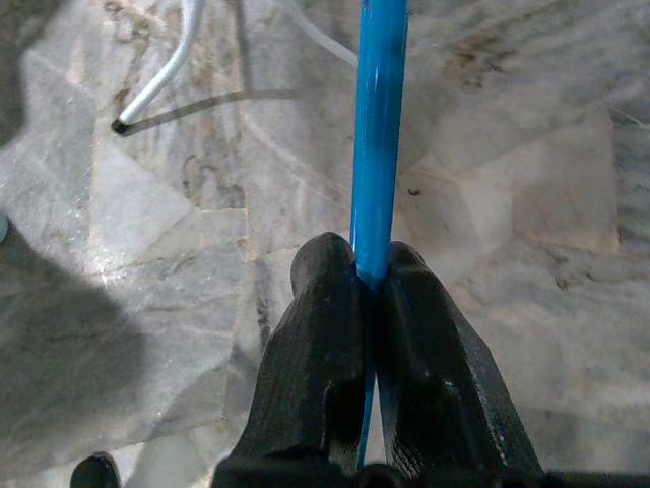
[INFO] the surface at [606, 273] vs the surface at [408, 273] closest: the surface at [408, 273]
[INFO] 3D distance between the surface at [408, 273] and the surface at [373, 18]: 0.044 m
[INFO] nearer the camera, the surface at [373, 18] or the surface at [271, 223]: the surface at [373, 18]
